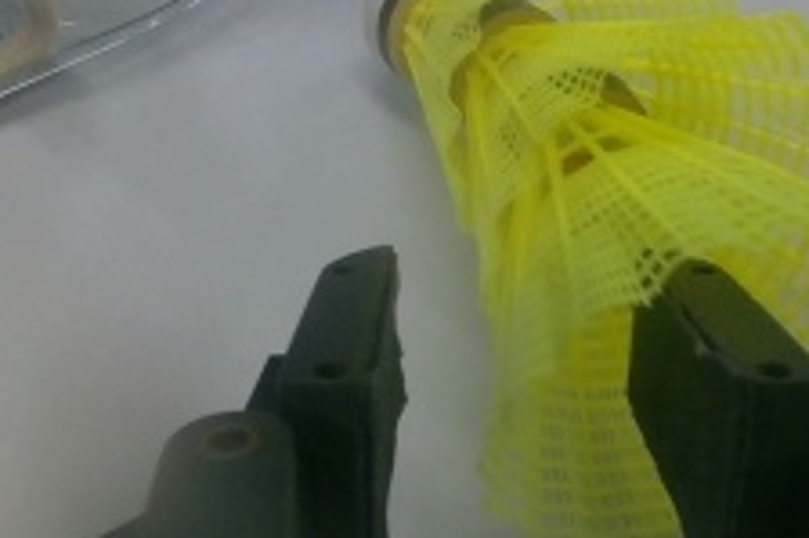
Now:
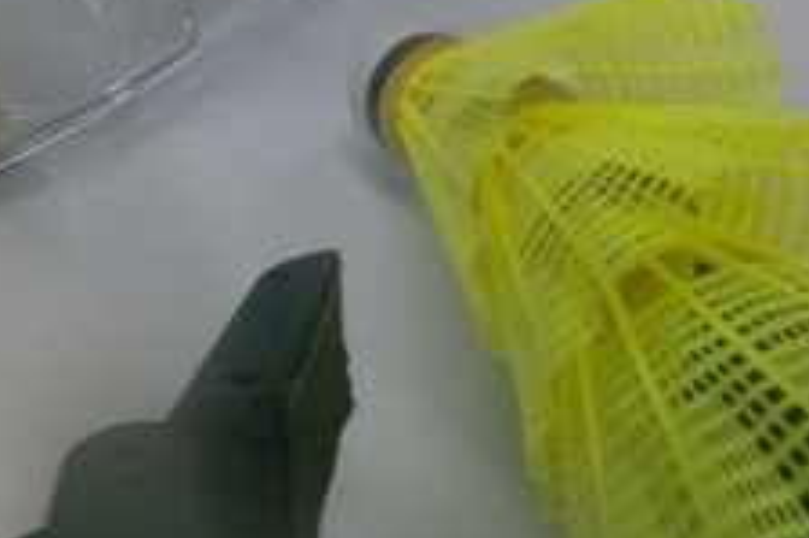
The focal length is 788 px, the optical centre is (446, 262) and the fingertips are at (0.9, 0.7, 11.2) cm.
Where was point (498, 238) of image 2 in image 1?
[474, 128]
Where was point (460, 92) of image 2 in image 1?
[453, 11]
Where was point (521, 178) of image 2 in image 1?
[498, 83]
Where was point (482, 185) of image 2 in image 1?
[464, 85]
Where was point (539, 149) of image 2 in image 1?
[516, 59]
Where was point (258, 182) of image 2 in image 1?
[279, 98]
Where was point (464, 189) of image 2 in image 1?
[445, 83]
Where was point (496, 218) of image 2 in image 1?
[474, 113]
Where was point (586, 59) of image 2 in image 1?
out of view
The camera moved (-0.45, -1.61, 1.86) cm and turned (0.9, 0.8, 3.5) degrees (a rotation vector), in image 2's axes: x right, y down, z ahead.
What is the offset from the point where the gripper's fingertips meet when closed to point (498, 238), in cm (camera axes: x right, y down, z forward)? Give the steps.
Same point in image 1: (474, 128)
Lens distortion: small
With the camera's turn undone = (474, 128) rotated by (-0.9, -0.8, -3.5) degrees = (455, 140)
Parallax in y = 140 - 238 = -98 px
Pixels from centre = 140 - 262 = -122 px
Depth = (focal length * move down - pixels from centre * move ahead) / parallax = (788 * (-1.61) - (-122) * 1.86) / (-98) = (-1268.68 - (-226.92)) / (-98) = -1041.76 / (-98) = 10.6 cm
Right of the camera = (x - centre x) * depth / focal length = (498 - 446) * 10.6 / 788 = 0.7 cm
Down from the camera = (y - centre y) * depth / focal length = (238 - 262) * 10.6 / 788 = -0.3 cm
From the fingertips = (right, down, depth) - fingertips = (0.7, -0.3, 10.6) - (0.9, 0.7, 11.2) = (-0.2, -1.0, -0.6) cm
Between the fingers? maybe
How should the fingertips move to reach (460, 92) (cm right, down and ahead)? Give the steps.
Same point in image 1: (453, 11)
Lens distortion: small
With the camera's turn undone = (453, 11) rotated by (-0.9, -0.8, -3.5) degrees = (427, 25)
Parallax in y = 25 - 92 = -67 px
Pixels from centre = 25 - 262 = -237 px
Depth = (focal length * move down - pixels from centre * move ahead) / parallax = (788 * (-1.61) - (-237) * 1.86) / (-67) = (-1268.68 - (-440.82)) / (-67) = -827.86 / (-67) = 12.4 cm
Right of the camera = (x - centre x) * depth / focal length = (460 - 446) * 12.4 / 788 = 0.2 cm
Down from the camera = (y - centre y) * depth / focal length = (92 - 262) * 12.4 / 788 = -2.7 cm
From the fingertips = (right, down, depth) - fingertips = (0.2, -2.7, 12.4) - (0.9, 0.7, 11.2) = (-0.7, -3.4, 1.2) cm
Between the fingers? no
